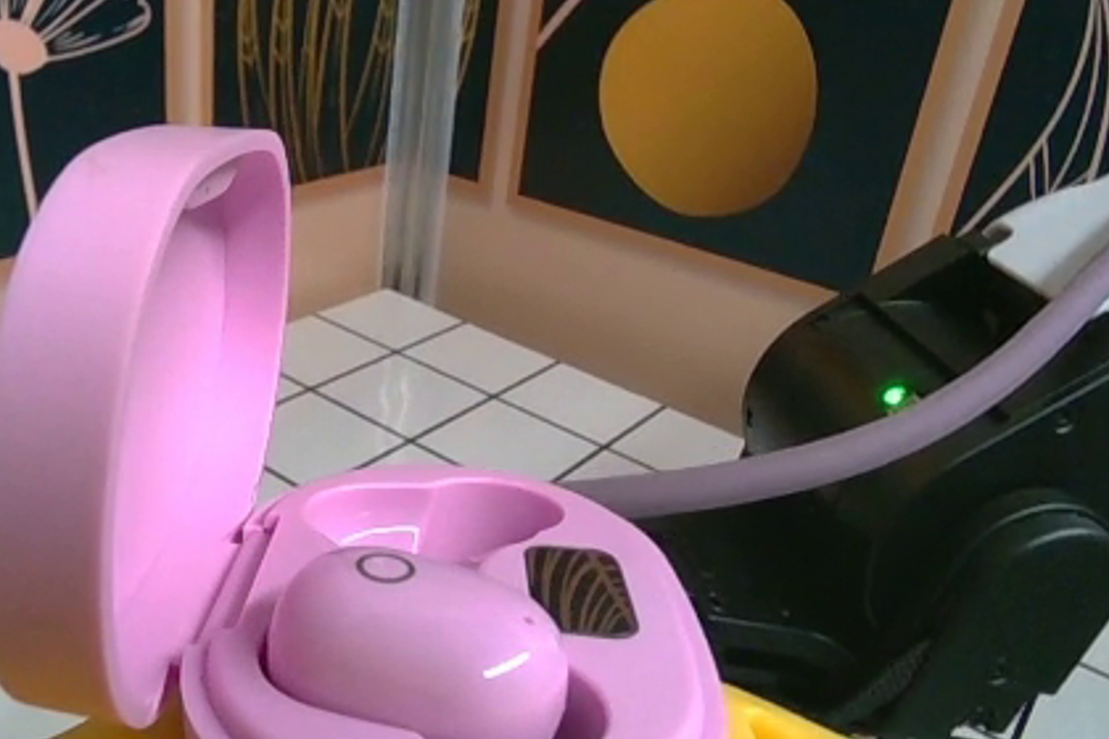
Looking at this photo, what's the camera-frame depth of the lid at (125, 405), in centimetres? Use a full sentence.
The camera is separated from the lid at (125, 405) by 5.9 cm.
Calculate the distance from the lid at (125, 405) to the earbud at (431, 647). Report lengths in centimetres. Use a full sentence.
The Euclidean distance from the lid at (125, 405) to the earbud at (431, 647) measures 2.5 cm.
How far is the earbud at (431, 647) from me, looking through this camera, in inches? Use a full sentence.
The distance from the camera to the earbud at (431, 647) is 2.7 in.
